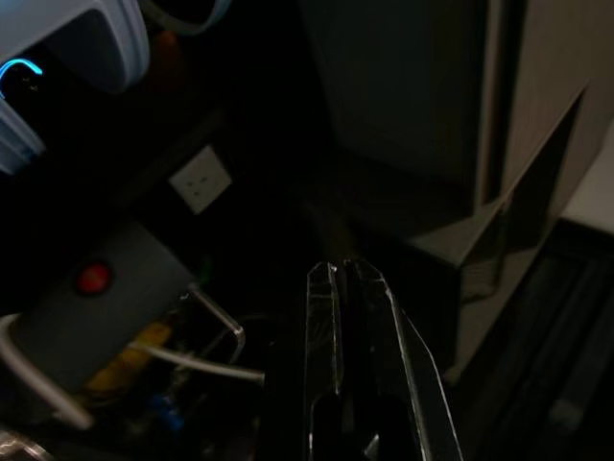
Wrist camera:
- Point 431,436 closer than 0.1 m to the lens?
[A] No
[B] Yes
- B
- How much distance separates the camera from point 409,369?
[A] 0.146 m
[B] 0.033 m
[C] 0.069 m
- C
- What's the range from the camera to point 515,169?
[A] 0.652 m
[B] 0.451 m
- A
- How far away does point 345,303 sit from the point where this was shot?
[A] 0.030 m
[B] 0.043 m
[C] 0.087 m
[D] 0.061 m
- C
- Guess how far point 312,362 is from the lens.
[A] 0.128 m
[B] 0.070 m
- B
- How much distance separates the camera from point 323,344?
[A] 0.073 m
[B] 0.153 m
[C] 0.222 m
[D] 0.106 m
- A
